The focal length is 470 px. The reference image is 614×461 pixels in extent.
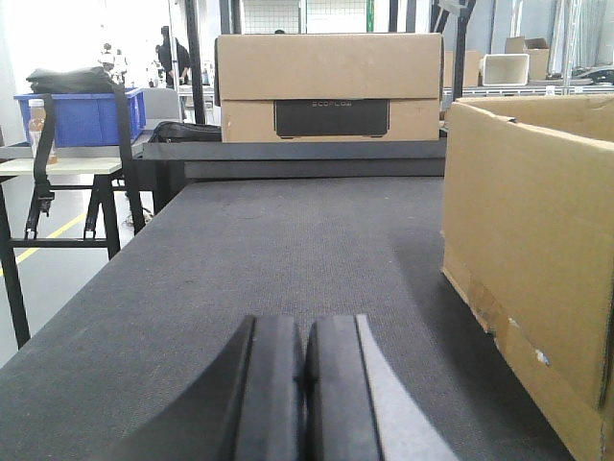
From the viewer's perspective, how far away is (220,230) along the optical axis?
0.697 metres

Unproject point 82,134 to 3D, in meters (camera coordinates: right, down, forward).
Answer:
(-0.606, -0.209, 1.360)

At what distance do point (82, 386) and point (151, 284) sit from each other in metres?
0.170

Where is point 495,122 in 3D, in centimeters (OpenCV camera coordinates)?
(15.4, -6.6, 36.8)

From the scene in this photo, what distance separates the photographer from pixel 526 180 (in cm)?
31.7

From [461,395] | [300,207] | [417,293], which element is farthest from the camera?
[300,207]

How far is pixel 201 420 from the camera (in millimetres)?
70

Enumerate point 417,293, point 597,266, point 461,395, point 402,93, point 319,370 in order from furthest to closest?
point 402,93 > point 417,293 > point 461,395 > point 597,266 > point 319,370

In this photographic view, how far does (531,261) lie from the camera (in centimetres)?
31.4

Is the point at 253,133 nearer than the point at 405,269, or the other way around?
the point at 405,269

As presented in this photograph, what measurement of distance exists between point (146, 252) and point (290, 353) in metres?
0.572

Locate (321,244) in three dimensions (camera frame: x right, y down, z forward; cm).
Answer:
(3.5, 4.8, 63.7)

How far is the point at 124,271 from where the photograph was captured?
56.4 centimetres

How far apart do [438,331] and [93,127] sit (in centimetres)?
121.3

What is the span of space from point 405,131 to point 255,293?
25.90 inches

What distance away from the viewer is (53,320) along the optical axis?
17.97 inches

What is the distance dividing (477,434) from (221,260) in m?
0.361

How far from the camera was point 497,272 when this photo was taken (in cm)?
37.4

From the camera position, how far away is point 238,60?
3.279 feet

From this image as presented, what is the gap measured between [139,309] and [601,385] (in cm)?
38.7

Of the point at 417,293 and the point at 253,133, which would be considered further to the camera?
the point at 253,133

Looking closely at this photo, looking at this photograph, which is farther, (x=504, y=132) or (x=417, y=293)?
(x=417, y=293)

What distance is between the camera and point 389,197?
0.841 m
